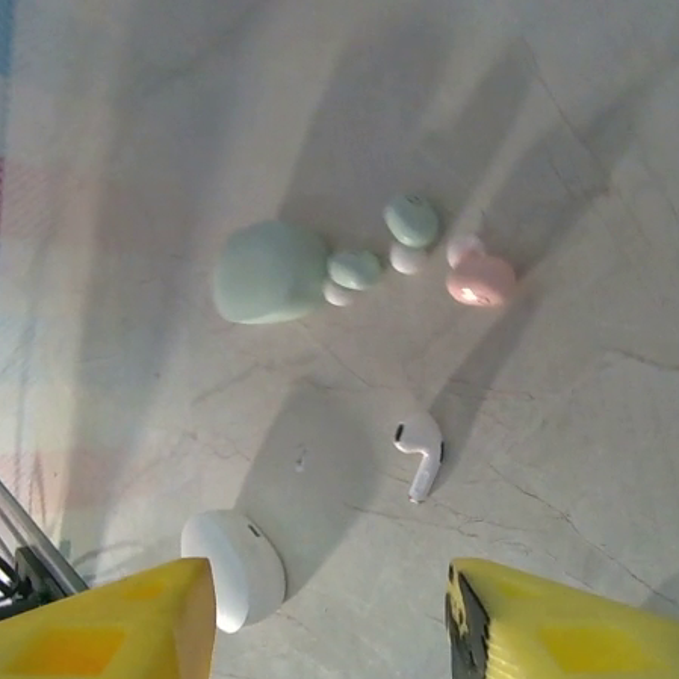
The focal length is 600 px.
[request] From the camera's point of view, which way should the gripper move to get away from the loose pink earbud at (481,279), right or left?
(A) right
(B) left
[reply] (B)
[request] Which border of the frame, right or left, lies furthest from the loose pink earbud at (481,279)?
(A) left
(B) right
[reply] (A)
